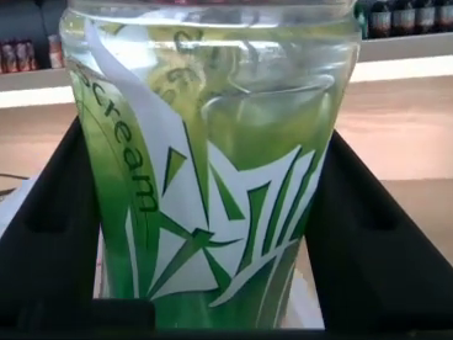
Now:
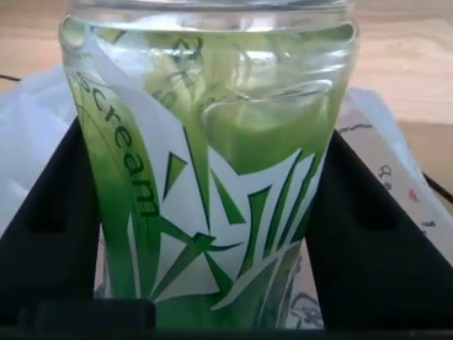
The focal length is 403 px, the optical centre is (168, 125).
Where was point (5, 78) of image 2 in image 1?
[6, 175]
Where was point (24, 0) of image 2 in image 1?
[21, 115]
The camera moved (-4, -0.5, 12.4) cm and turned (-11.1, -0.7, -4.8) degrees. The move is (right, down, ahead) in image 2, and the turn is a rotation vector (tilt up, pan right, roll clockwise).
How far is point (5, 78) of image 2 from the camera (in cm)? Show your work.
In image 1: (6, 175)
Lens distortion: small
With the camera's turn undone = (6, 175) rotated by (11.1, 0.7, 4.8) degrees = (12, 83)
Disparity in x = 12 - 5 = 7 px, too small to triangulate
Estimated depth ≈ 49.9 cm
